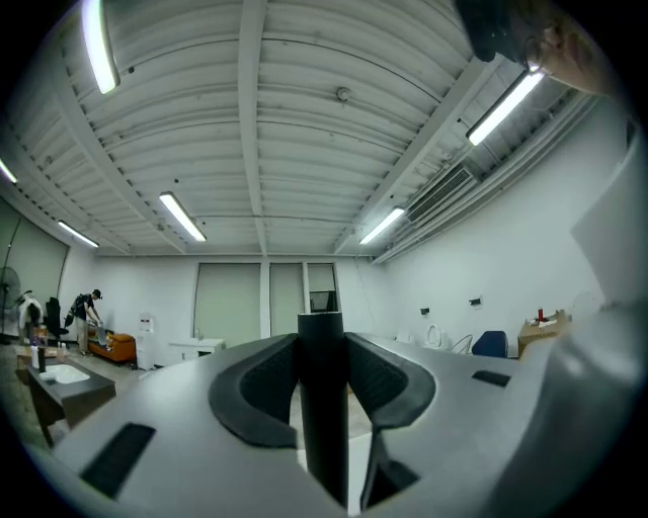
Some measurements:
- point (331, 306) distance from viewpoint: 377.3 centimetres
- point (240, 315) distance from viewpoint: 310.8 centimetres
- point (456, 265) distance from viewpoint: 228.2 centimetres
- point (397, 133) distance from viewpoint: 121.0 centimetres
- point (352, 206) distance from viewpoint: 240.6 centimetres
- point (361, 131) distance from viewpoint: 121.6 centimetres
